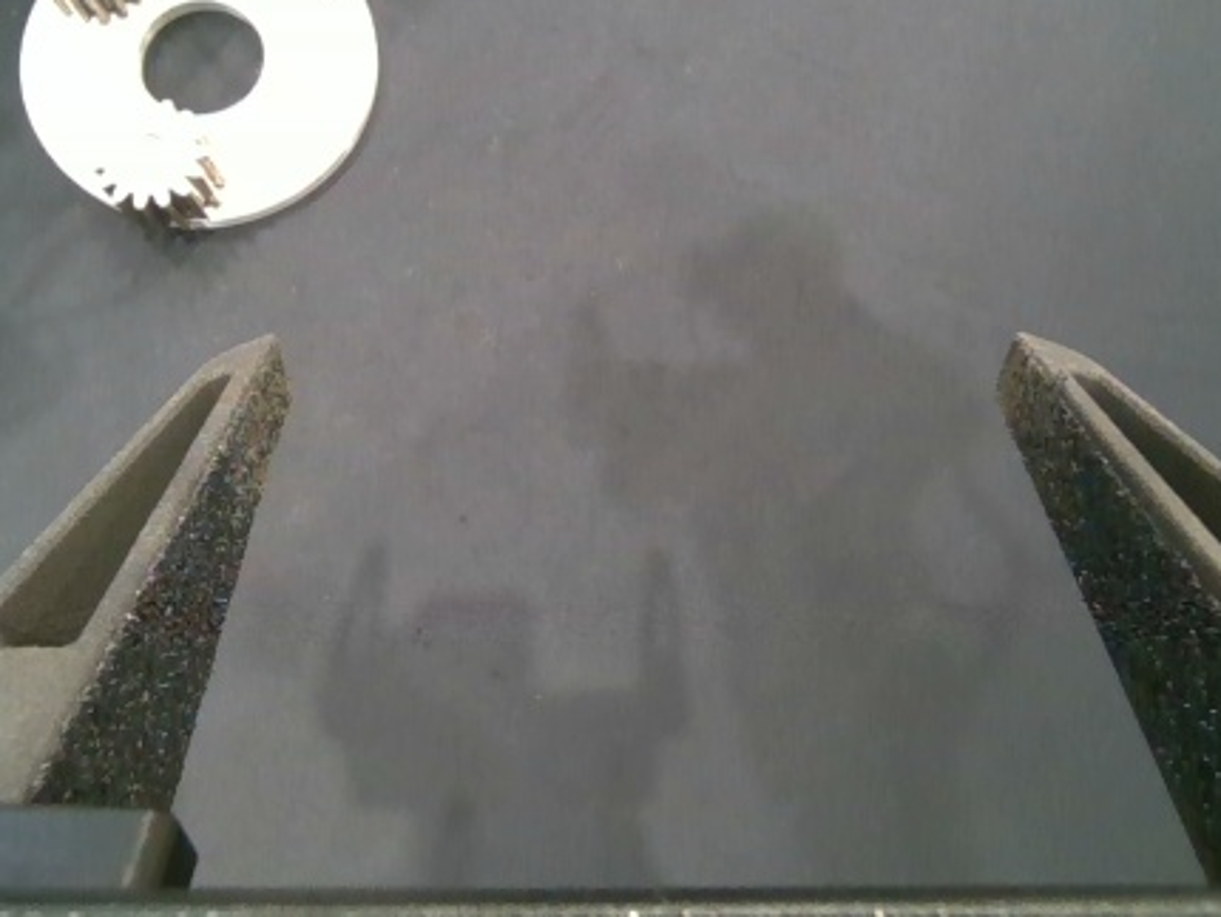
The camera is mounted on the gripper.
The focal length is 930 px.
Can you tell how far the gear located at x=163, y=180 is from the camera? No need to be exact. 35 cm
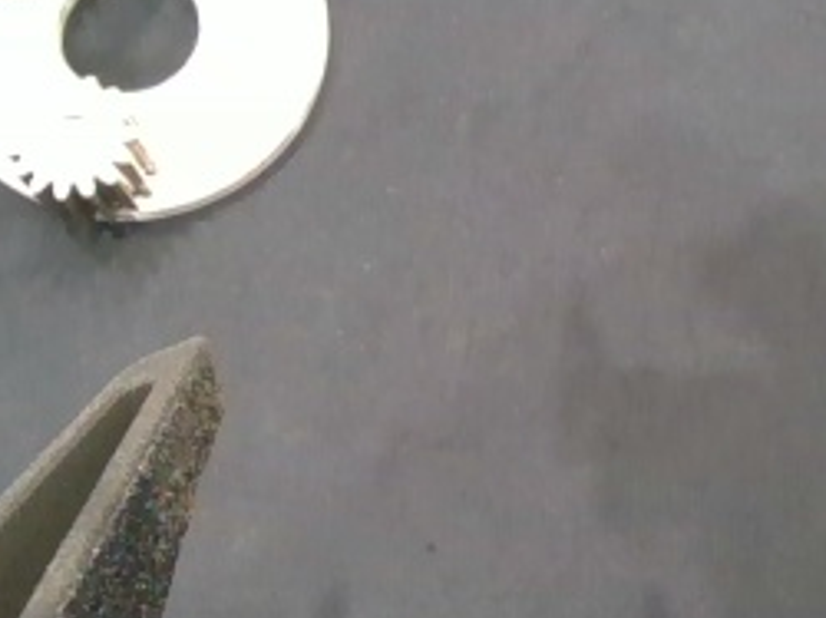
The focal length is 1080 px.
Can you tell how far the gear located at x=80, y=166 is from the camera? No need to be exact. 36 cm
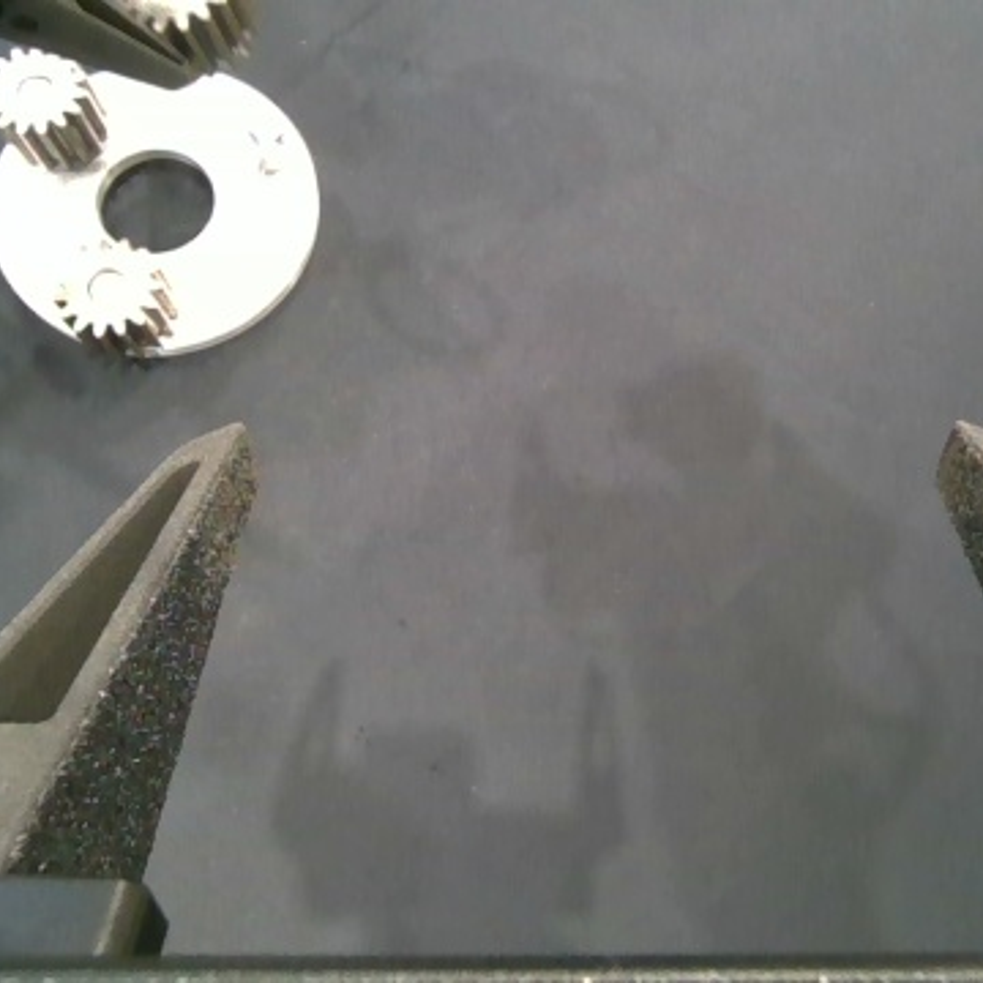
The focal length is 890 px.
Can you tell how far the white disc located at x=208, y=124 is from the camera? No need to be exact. 39 cm
